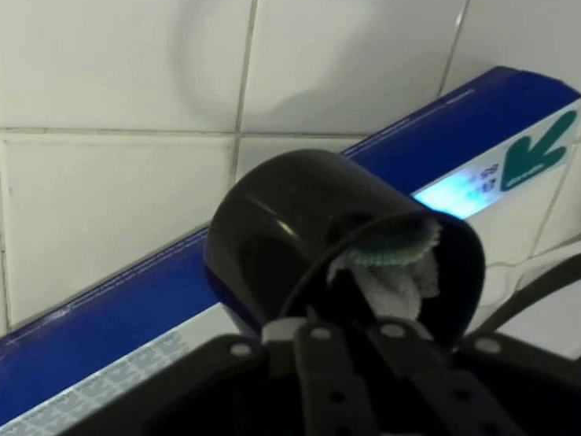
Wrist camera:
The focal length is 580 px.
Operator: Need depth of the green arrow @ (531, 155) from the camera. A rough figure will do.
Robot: roughly 31 centimeters
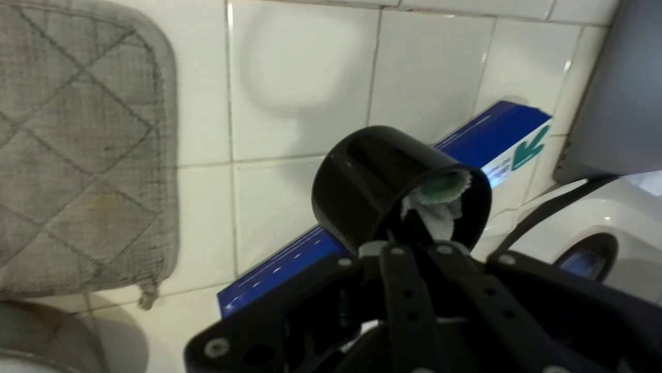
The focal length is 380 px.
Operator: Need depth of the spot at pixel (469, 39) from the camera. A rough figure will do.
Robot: roughly 33 centimeters
